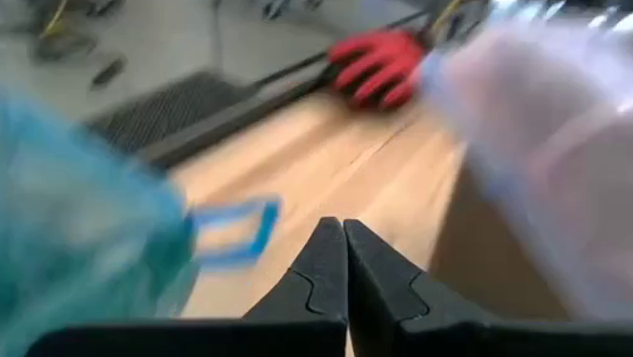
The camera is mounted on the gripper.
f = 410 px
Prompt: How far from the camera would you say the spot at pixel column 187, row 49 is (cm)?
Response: The camera is 247 centimeters from the spot at pixel column 187, row 49.

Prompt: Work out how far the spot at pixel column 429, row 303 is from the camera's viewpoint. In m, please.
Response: 0.06 meters, roughly.

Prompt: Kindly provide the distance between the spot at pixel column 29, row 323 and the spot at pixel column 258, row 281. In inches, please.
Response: Best guess: 8 inches.

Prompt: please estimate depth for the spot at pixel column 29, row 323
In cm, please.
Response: Roughly 16 centimeters from the viewpoint.

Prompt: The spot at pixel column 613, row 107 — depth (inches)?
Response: Roughly 7 inches from the viewpoint.

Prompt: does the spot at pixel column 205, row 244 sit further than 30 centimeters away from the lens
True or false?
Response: True.

